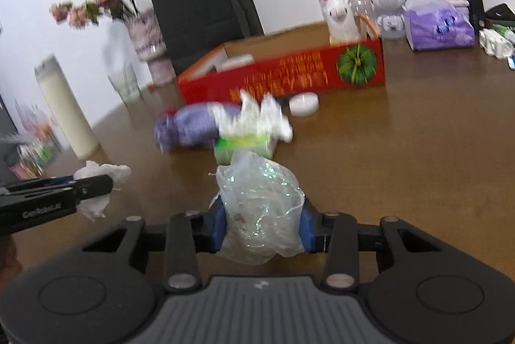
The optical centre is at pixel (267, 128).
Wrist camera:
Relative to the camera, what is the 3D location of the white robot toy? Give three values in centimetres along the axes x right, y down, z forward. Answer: [28.5, -28.3, 51.0]
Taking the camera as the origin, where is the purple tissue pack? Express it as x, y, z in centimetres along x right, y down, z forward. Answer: [33.2, -21.4, 39.2]
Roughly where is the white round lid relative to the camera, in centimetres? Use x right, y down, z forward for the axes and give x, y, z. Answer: [5.4, -4.2, 34.4]
